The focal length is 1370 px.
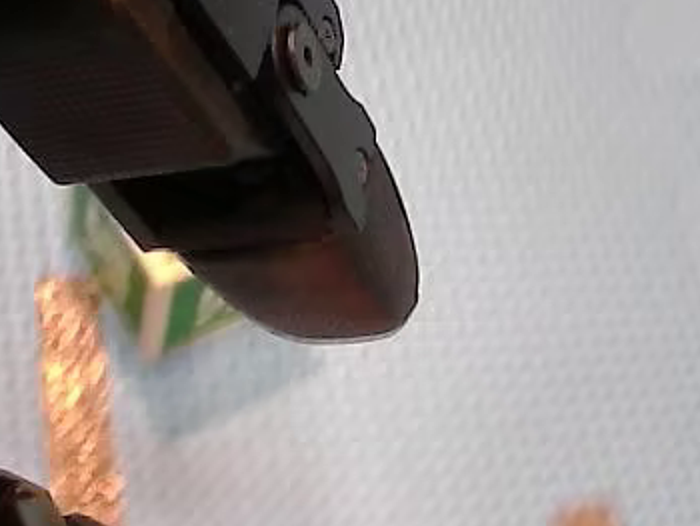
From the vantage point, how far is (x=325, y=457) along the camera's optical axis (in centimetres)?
25.0

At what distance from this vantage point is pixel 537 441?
26.2 cm

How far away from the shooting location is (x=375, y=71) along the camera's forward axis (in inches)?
11.67

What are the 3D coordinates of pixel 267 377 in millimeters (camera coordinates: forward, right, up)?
(256, -16, -21)

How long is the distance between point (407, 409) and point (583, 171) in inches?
2.88

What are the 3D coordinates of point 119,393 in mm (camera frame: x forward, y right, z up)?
(248, -42, -24)

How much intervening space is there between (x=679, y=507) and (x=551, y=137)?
8.7cm

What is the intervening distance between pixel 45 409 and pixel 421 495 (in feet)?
0.231

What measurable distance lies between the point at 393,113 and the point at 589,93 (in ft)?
0.161

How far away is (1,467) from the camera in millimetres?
236

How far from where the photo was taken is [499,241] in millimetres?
283

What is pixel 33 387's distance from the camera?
0.803 feet

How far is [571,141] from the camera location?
0.300 m

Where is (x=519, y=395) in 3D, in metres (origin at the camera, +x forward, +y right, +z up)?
(0.267, 0.033, -0.026)

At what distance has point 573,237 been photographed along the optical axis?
11.33 inches

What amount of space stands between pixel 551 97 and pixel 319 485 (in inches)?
4.30

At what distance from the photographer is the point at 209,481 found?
24.4cm

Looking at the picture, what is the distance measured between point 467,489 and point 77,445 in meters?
0.072
